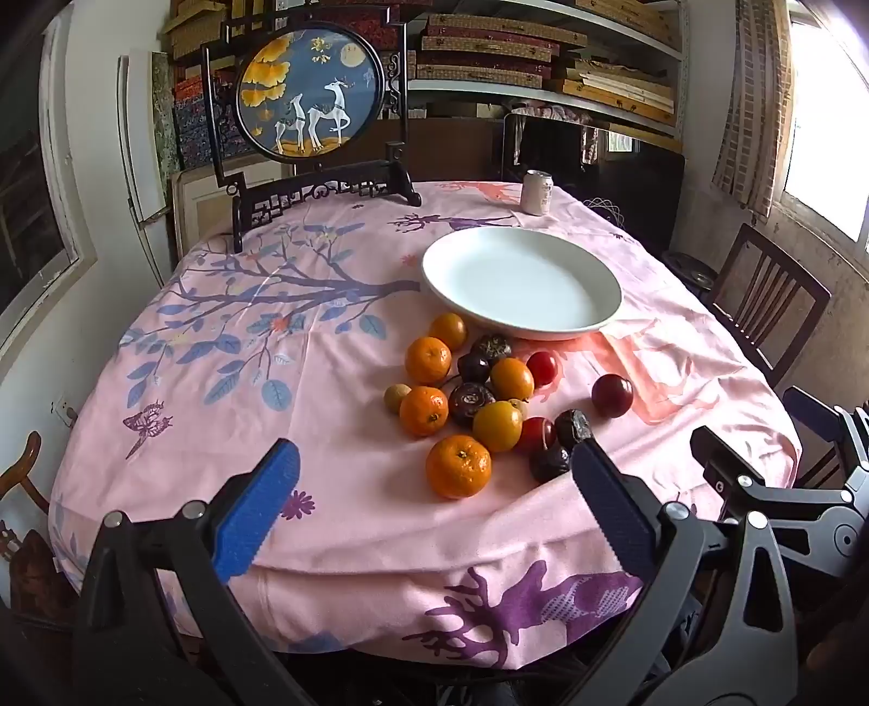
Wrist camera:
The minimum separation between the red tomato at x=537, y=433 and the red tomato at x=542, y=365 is 0.052 m.
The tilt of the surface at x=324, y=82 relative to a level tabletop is 87°.
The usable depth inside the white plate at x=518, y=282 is 0.029 m.
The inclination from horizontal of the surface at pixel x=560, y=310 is 1°.
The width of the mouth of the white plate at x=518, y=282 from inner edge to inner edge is 0.247 m.
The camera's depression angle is 44°.
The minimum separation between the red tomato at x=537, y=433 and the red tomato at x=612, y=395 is 0.058 m.
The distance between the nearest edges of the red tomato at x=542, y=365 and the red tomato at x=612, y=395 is 0.036 m.
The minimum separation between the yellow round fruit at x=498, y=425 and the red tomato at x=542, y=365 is 0.064 m.
